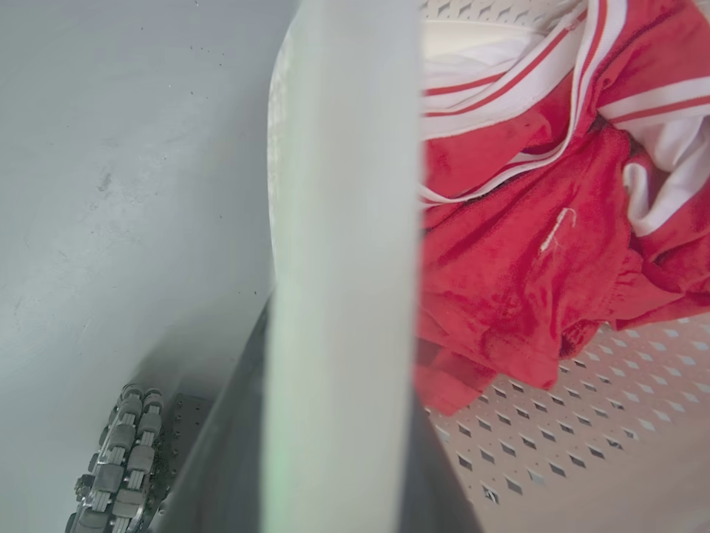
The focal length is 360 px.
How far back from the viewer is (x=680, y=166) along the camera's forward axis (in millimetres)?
189

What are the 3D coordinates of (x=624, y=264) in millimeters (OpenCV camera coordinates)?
(159, -1, 221)

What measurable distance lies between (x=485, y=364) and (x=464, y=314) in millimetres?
35

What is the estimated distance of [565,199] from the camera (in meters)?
0.218

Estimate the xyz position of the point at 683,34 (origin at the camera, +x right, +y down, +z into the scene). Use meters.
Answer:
(0.156, -0.110, 0.169)

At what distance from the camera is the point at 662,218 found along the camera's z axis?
202 mm

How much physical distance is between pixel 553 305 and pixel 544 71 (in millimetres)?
136

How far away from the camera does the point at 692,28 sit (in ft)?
0.546

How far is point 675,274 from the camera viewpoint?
214mm

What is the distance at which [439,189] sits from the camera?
0.681 feet

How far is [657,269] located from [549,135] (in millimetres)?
101

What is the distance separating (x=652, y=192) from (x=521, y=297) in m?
0.090

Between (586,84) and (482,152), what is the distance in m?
0.064

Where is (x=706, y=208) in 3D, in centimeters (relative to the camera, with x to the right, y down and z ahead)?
(17.9, -3.0, 18.8)

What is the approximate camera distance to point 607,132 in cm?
20.6

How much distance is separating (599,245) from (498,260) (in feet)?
0.190

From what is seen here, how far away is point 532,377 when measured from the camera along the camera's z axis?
0.227 metres

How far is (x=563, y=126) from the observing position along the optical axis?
0.690 feet
